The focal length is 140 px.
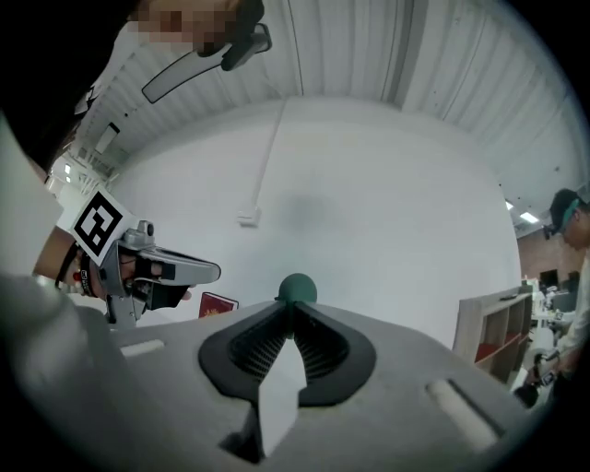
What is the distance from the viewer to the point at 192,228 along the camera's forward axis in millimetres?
632

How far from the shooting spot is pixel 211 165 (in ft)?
2.486

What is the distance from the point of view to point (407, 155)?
1.918 ft

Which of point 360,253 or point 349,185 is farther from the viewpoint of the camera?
point 349,185

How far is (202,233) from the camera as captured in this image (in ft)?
2.002

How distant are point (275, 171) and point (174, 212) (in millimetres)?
657

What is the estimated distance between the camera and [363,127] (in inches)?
26.97

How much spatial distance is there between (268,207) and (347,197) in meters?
0.340

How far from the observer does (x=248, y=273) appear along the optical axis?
520 mm

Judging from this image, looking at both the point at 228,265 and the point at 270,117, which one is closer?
the point at 228,265

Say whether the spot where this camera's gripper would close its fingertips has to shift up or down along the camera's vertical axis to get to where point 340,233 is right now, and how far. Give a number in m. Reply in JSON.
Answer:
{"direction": "up", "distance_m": 0.049}

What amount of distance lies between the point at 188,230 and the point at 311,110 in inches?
44.09

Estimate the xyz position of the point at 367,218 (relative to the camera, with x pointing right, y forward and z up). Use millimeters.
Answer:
(301, 517, 55)

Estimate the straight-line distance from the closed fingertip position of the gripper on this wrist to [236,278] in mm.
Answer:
486

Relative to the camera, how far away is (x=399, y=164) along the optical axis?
0.573 meters

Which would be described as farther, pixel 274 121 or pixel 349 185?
pixel 274 121

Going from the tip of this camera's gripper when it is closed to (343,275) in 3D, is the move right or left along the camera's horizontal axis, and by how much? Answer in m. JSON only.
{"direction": "right", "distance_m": 0.189}

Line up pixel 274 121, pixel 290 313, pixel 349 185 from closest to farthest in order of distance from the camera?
pixel 290 313, pixel 349 185, pixel 274 121

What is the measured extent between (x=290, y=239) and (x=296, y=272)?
12.9 cm

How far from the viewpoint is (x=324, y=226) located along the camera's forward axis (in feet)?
1.751

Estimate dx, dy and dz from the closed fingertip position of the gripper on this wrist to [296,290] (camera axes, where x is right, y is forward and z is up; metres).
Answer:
(0.010, 0.007, 0.003)

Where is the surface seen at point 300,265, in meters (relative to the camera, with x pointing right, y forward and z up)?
(0.028, 0.503, -0.120)

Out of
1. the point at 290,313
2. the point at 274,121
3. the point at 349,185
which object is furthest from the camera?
the point at 274,121

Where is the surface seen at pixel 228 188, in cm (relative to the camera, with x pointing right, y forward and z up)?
(-33.5, 66.9, 23.0)

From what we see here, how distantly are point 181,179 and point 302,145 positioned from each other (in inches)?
33.22

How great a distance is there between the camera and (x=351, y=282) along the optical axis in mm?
456

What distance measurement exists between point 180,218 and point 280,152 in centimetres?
68.0
